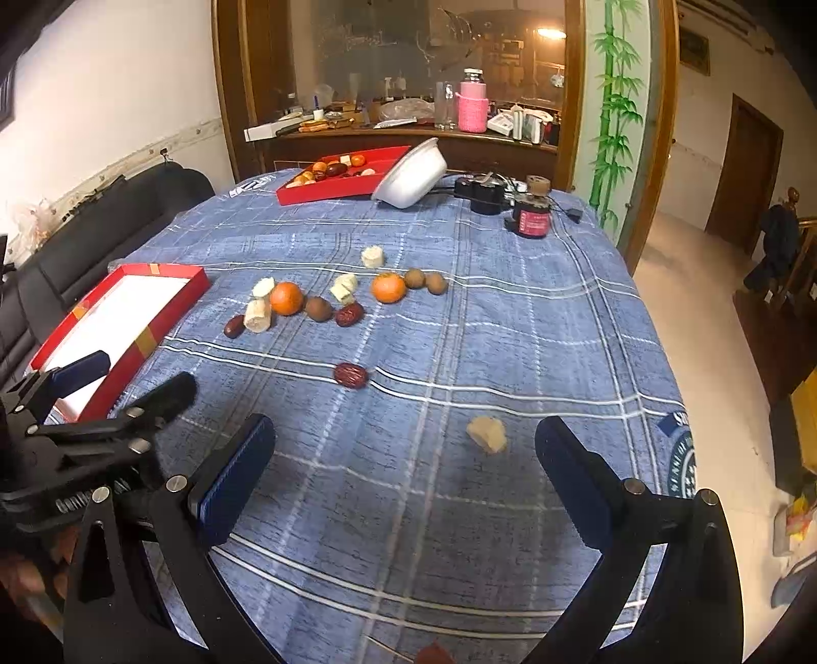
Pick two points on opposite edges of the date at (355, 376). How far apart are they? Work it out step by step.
True size ≈ 2.9 cm
Edges: (333, 370), (368, 381)
Size in the image = sqrt((368 - 333)^2 + (381 - 370)^2) = 37 px
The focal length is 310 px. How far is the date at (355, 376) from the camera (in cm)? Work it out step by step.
Distance from the camera = focal length * true size / size in the image = 310 * 2.9 / 37 = 24.3 cm
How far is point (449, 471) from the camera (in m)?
0.185
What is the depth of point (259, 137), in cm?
96.1
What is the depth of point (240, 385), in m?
0.239
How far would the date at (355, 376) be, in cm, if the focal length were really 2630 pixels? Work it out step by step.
Distance from the camera = focal length * true size / size in the image = 2630 * 2.9 / 37 = 206.1 cm
